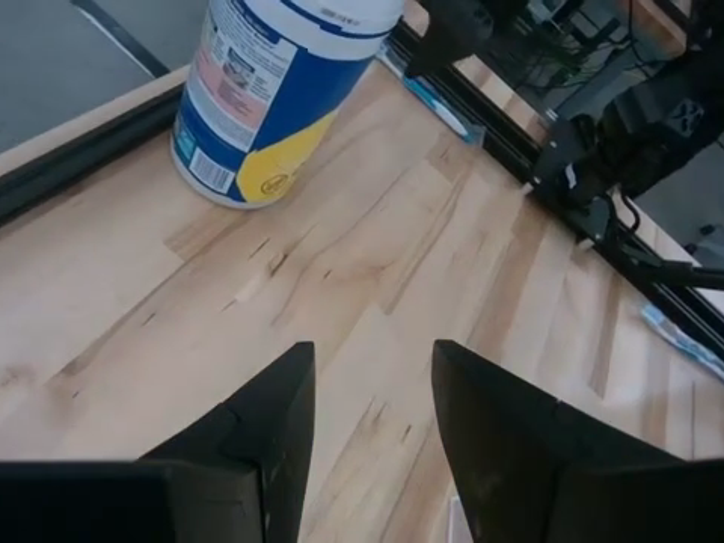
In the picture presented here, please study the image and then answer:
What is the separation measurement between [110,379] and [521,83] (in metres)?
2.47

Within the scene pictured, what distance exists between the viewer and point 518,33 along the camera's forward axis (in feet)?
8.23

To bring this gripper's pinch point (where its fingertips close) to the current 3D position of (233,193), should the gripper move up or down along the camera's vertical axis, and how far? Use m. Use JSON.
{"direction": "up", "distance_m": 0.081}

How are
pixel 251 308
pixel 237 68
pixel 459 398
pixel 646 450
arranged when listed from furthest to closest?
pixel 251 308, pixel 237 68, pixel 459 398, pixel 646 450

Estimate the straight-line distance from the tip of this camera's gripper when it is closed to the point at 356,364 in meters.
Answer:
0.29

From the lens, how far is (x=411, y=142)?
57.4 cm

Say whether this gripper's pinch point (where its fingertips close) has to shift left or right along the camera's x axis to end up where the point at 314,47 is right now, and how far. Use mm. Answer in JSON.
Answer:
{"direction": "left", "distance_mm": 31}

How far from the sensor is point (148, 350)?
1.029ft

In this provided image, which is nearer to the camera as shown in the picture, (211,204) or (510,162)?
(211,204)

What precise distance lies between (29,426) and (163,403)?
0.241 ft

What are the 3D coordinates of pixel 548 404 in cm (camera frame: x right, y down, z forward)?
(2.8, 2.0, 7.5)

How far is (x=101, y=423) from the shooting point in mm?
280

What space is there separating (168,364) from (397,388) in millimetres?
181

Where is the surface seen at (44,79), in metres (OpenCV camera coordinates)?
(-0.927, -0.562, 1.367)

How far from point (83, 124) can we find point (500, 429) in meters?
0.39

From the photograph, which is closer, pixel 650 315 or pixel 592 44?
pixel 650 315

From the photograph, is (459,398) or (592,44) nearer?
(459,398)

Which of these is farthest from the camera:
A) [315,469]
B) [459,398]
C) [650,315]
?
[650,315]

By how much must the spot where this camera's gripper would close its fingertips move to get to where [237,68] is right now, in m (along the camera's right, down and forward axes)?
(-0.080, -0.144, 0.185)

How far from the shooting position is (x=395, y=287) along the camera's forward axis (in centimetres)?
45.2

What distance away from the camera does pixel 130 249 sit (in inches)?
13.37

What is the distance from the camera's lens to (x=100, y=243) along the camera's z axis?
33.0 centimetres

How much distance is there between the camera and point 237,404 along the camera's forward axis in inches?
2.85

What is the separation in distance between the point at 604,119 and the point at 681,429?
1.212ft

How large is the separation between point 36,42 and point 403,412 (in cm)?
164.5

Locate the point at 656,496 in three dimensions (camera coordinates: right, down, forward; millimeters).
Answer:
(26, 20, 45)

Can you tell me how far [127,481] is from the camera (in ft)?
0.11
